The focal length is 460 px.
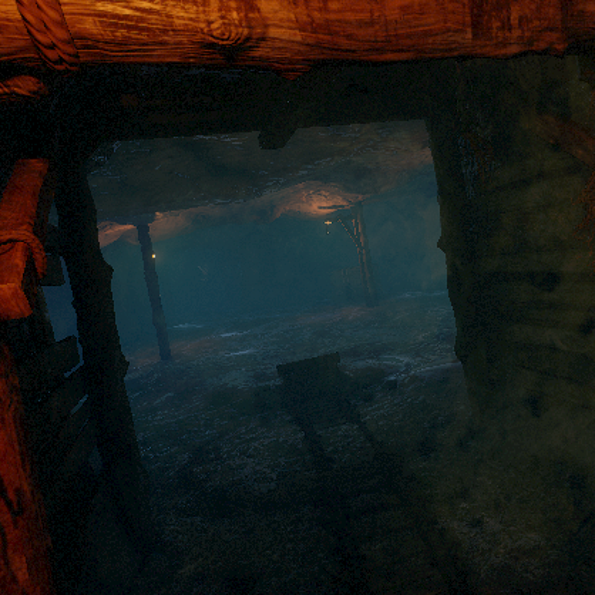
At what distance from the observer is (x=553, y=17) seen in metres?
2.27

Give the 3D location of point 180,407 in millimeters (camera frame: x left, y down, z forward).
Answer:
(2430, 2298, 10138)

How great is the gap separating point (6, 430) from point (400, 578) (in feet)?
10.1

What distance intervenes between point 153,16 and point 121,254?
23.4 meters

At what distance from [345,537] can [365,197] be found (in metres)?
15.8

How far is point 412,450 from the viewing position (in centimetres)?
583

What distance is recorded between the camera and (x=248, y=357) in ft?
45.4

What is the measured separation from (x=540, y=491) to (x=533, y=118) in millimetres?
3610

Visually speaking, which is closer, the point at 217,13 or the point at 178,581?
the point at 217,13

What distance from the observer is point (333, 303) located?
23984 mm

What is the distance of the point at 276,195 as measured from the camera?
59.6 feet

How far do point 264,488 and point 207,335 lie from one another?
15179mm

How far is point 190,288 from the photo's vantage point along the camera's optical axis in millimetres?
36181

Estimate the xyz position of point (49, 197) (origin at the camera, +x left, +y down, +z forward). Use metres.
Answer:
(1.41, -0.59, 2.74)

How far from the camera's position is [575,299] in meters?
4.15

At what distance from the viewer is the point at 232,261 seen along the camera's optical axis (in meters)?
30.6

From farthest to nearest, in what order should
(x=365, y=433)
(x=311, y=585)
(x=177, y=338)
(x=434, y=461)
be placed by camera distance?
1. (x=177, y=338)
2. (x=365, y=433)
3. (x=434, y=461)
4. (x=311, y=585)

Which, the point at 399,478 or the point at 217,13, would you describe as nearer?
the point at 217,13

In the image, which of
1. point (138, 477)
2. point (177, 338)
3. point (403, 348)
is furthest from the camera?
point (177, 338)

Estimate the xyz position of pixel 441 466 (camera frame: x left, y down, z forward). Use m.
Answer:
(-1.72, 1.97, 5.38)

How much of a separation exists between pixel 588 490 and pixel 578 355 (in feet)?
4.34

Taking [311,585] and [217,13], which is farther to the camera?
[311,585]

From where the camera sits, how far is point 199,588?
14.3ft
